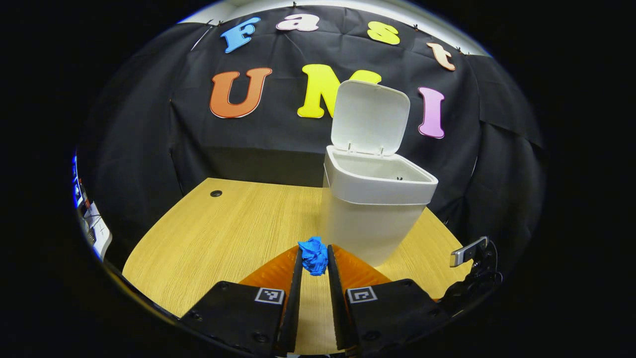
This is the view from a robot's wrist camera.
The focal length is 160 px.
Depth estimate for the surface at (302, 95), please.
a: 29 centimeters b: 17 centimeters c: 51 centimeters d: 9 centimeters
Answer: c
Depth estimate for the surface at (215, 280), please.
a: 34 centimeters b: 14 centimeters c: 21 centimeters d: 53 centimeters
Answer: c
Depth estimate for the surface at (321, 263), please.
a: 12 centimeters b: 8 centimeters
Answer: a
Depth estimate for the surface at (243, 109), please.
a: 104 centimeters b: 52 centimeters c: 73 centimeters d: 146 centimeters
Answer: b
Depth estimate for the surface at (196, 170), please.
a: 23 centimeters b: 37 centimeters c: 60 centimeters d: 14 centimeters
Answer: c
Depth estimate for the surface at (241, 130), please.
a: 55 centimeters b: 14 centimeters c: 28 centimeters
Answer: a
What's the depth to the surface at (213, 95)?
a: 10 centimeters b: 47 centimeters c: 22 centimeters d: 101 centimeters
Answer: b
